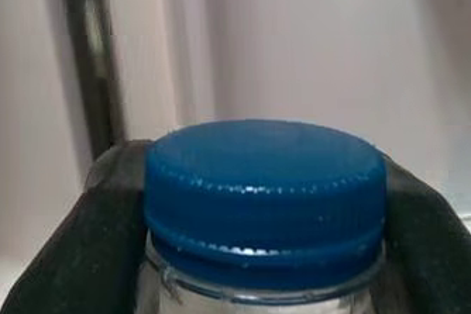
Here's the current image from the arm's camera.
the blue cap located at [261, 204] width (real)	3 cm
